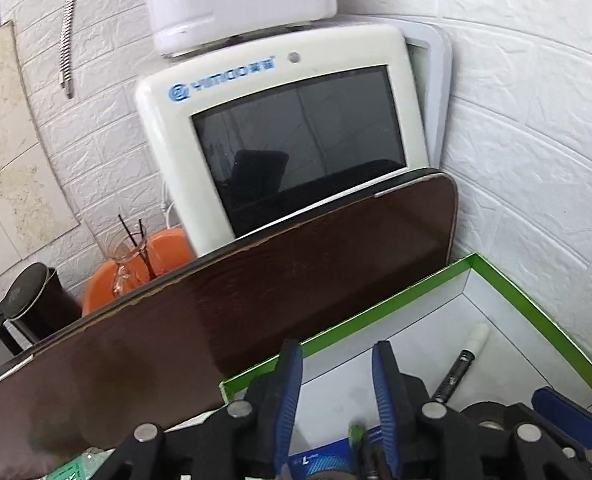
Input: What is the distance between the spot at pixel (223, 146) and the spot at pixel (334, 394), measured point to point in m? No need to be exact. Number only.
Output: 0.23
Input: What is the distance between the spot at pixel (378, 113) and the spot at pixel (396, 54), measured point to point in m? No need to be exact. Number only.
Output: 0.06
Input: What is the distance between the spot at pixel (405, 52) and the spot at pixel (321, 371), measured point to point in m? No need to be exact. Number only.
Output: 0.30
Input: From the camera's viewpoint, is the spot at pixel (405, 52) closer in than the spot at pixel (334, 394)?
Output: yep
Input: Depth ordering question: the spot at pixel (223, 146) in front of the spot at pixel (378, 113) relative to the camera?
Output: yep
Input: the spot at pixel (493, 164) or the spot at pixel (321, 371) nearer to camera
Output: spot at pixel (493, 164)
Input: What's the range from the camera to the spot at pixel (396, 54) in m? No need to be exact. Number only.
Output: 0.22
